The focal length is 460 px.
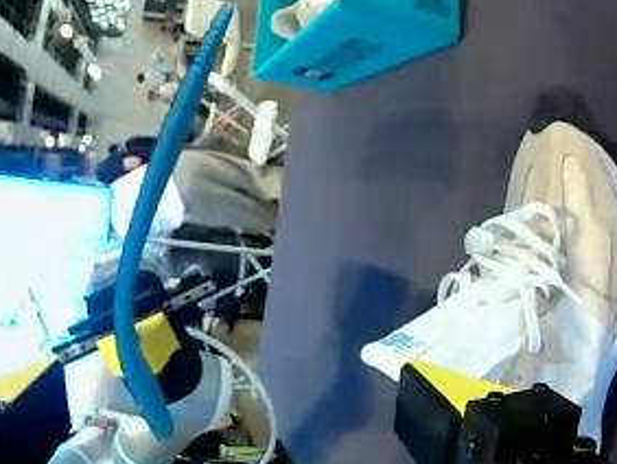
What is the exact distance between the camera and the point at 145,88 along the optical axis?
7.158 meters

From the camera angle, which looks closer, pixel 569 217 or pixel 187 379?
pixel 569 217

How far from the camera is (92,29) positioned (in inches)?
276.86

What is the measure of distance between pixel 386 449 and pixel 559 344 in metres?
0.332

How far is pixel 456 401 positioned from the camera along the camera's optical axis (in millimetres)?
90

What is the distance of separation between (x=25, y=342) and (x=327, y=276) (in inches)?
61.60

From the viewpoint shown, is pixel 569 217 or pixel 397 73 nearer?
pixel 569 217

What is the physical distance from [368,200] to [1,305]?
5.539ft

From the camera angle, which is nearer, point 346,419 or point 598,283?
point 598,283

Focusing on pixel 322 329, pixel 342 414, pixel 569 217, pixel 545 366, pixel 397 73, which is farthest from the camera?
pixel 322 329

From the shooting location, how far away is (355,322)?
623mm

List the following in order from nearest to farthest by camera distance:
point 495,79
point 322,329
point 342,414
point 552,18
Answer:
point 552,18 < point 495,79 < point 342,414 < point 322,329

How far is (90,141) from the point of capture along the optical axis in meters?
7.161

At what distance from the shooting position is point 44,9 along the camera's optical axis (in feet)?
21.747

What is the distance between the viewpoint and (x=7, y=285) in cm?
158.5

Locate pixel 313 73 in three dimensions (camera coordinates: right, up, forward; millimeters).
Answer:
(12, 229, 643)

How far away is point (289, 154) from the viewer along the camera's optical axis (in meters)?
0.965

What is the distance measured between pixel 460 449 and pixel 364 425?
513mm

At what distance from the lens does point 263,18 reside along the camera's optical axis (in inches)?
28.24

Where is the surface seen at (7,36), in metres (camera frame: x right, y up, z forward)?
(-5.117, 3.382, 6.184)

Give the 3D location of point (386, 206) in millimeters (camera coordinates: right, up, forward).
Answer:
(98, 31, 573)

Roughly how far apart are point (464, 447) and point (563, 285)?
183 mm

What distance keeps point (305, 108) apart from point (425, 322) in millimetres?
725
